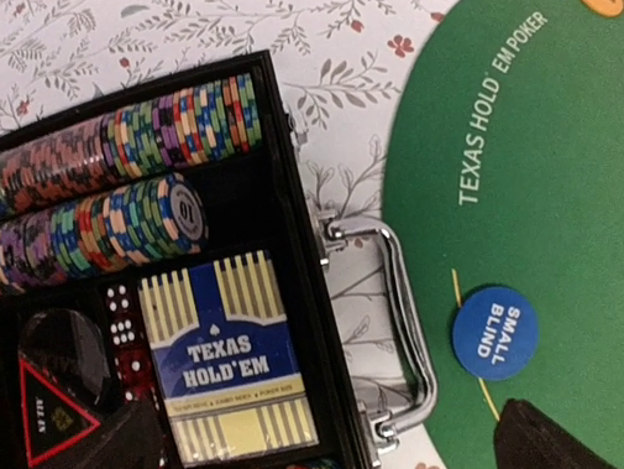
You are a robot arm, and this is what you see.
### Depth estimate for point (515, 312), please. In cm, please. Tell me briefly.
Seen from the camera, point (515, 312) lies at a depth of 20 cm.

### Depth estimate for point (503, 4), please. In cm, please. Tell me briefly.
Seen from the camera, point (503, 4) lies at a depth of 24 cm.

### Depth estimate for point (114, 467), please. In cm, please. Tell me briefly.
Seen from the camera, point (114, 467) lies at a depth of 7 cm.

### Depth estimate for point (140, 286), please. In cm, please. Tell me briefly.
Seen from the camera, point (140, 286) lies at a depth of 18 cm.

